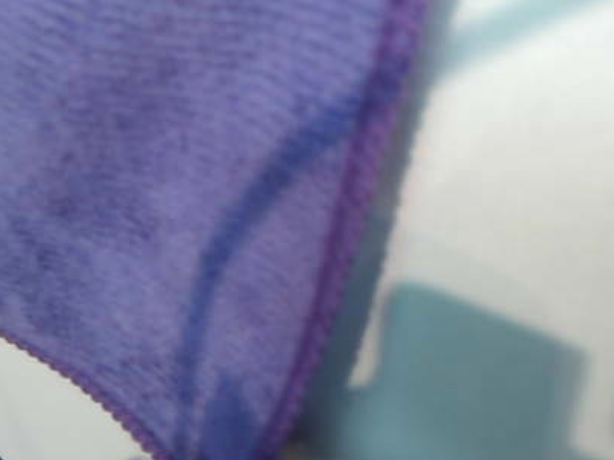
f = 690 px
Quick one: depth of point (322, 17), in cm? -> It's about 7.4 cm away.
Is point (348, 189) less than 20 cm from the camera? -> yep
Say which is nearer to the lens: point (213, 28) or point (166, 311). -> Point (213, 28), by the look of it.
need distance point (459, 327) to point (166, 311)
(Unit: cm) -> That's roughly 4.8 cm.
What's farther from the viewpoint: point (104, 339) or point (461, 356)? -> My answer is point (104, 339).
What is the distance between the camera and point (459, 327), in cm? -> About 8.6 cm.
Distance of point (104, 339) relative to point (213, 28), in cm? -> About 6.6 cm apart.
